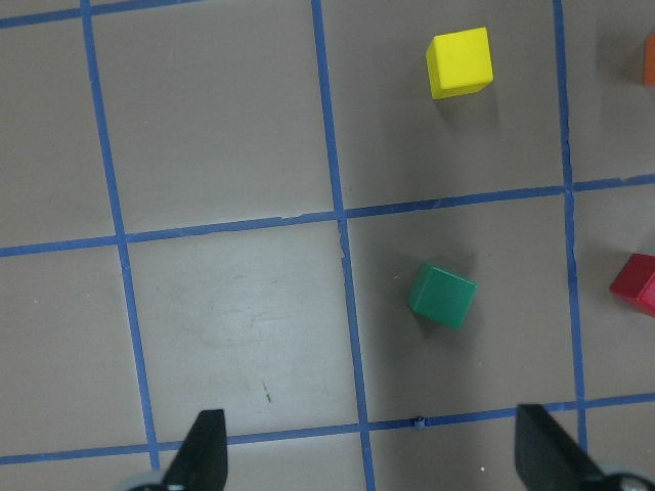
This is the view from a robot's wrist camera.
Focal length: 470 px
horizontal and vertical TCP correction for the yellow block at (457, 56) - Right by 105 mm, up by 203 mm.
fingertip-to-red block at (632, 285) lateral offset - Right by 295 mm.
finger-to-green block at (442, 296) gap - 325 mm.
